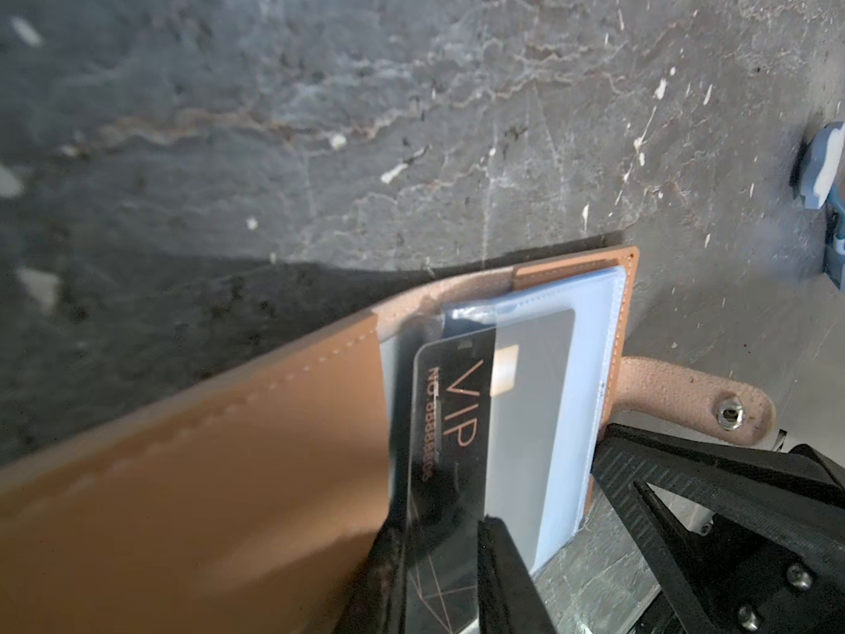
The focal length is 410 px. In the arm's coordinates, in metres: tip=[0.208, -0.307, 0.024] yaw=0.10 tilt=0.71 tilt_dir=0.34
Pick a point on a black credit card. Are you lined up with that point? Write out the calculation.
Black credit card: at (452, 362)
Where the gripper would land if lowered straight down: (437, 549)
Offset right in the picture ≈ 0.004 m
Offset up in the picture ≈ 0.044 m
Picture right, in the arm's axes = (cos(yaw), sin(yaw)) = (cos(0.10), sin(0.10)) = (0.995, 0.100)
Picture up, in the arm's axes = (-sin(yaw), cos(yaw)) = (-0.100, 0.995)
Move = offset right * picture right + offset up * picture up = 0.004 * (0.995, 0.100) + 0.044 * (-0.100, 0.995) = (0.000, 0.044) m
Target = tip + move = (0.208, -0.307) + (0.000, 0.044) = (0.208, -0.263) m
Distance to move = sqrt(0.000^2 + 0.044^2) = 0.044 m
Lined up (within 0.02 m)? 0.044 >= 0.02, so no
